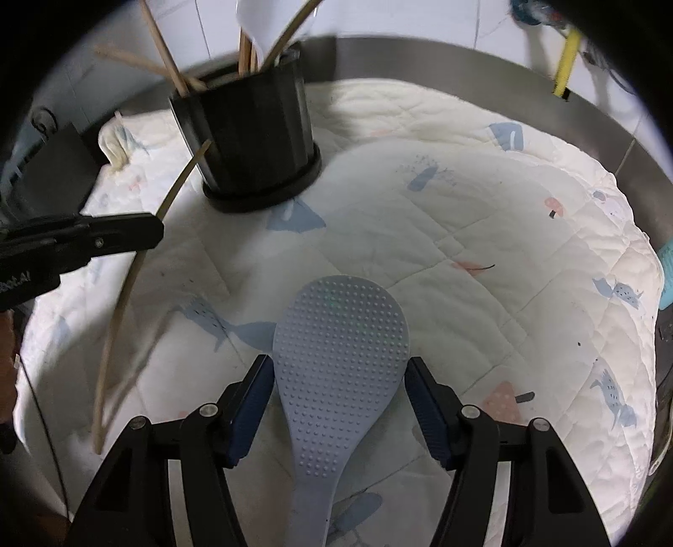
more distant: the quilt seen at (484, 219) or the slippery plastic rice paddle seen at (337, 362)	The quilt.
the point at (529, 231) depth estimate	16.8cm.
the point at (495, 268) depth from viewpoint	15.4cm.
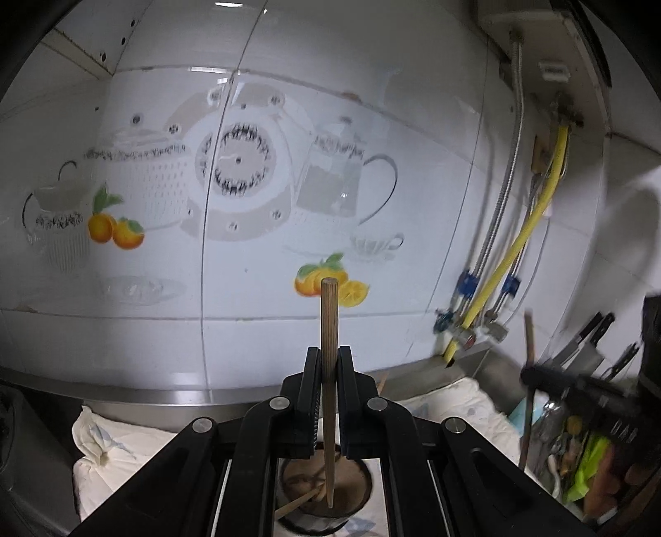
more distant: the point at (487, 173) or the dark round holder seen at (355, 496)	The point at (487, 173).
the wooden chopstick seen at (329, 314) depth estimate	11.5cm.
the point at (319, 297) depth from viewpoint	29.6cm.
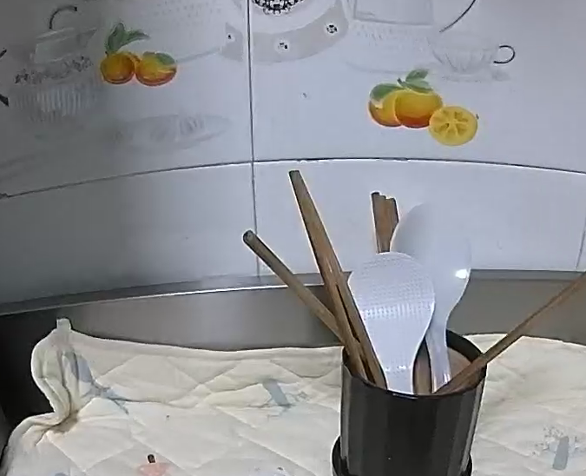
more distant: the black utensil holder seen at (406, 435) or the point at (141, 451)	The point at (141, 451).
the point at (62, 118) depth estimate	44.2cm.
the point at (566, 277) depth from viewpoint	49.8cm.
